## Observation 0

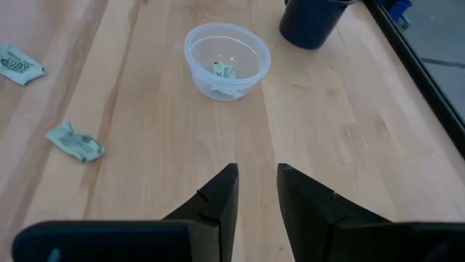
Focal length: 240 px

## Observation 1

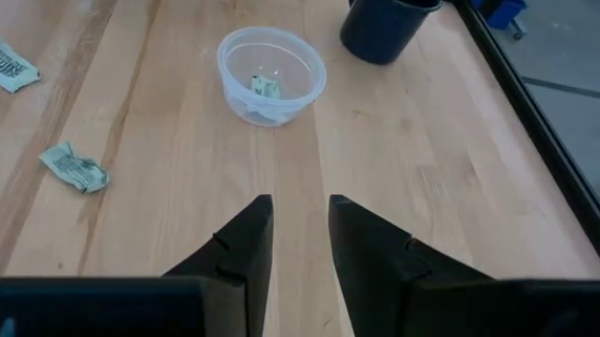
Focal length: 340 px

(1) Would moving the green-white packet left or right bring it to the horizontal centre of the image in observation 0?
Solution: right
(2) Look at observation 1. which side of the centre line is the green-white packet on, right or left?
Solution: left
